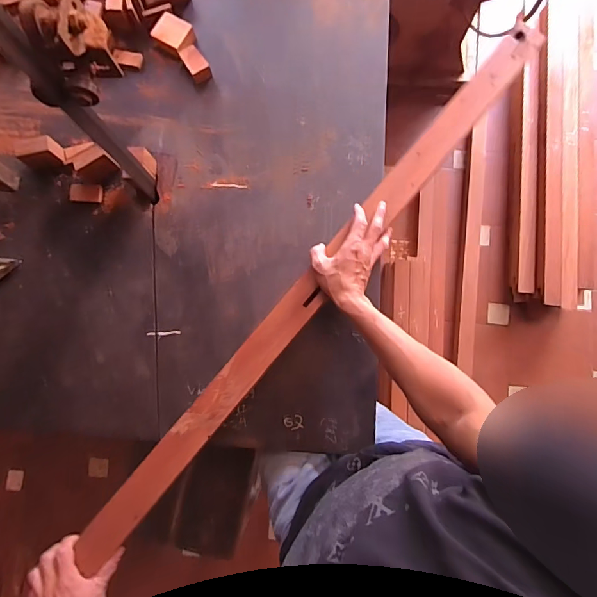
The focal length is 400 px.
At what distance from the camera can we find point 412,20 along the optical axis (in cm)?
136.4

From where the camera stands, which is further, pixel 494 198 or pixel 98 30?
pixel 494 198

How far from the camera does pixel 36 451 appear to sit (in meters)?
1.43

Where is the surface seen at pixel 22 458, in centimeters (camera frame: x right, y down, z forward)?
(-96.9, 56.2, 141.7)

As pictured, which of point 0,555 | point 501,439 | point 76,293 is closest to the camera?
point 76,293

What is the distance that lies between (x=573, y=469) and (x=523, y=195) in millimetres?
1077

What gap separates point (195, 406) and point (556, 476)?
1.59 meters

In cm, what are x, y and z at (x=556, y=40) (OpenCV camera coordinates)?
(91.9, -91.6, 143.8)

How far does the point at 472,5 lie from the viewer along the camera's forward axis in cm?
128.3

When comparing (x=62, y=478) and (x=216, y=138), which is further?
(x=62, y=478)

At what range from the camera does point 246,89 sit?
29.76 inches

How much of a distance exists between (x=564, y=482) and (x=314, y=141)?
1662 mm

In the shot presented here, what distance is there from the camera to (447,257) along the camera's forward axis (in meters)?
1.50

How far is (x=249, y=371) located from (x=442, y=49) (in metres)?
1.39

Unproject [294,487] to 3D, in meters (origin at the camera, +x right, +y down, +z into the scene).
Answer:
(-0.007, 0.301, 0.645)

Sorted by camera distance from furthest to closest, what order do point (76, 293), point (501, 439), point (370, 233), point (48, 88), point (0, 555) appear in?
point (501, 439)
point (0, 555)
point (76, 293)
point (370, 233)
point (48, 88)

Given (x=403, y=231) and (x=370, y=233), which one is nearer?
(x=370, y=233)

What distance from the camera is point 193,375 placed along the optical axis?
0.69 m

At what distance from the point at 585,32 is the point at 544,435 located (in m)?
1.50

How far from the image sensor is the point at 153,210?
2.404 feet

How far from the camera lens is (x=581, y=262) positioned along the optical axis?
1350mm

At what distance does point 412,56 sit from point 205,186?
3.750 feet

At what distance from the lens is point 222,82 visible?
764mm
